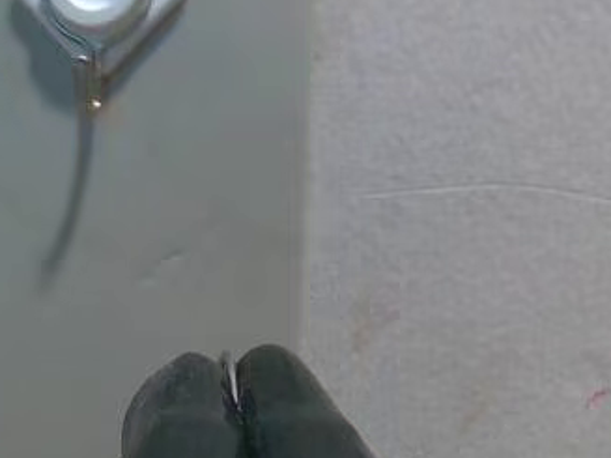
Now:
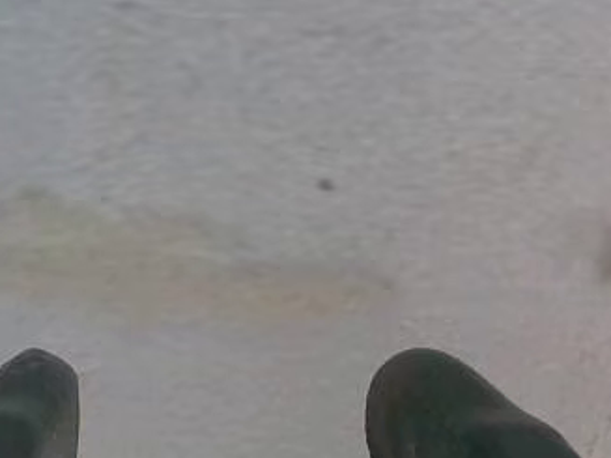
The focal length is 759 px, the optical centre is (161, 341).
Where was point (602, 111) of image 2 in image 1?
out of view
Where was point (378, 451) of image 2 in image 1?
on the gripper
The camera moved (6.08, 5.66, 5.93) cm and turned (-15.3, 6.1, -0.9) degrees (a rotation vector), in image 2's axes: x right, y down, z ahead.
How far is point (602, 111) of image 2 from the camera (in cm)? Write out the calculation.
In image 1: out of view, so can't triangulate
Depth by eye ~ 16.2 cm
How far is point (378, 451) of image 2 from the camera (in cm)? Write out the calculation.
In image 1: it moves with the camera, so can't triangulate
Depth by eye ~ 9.9 cm
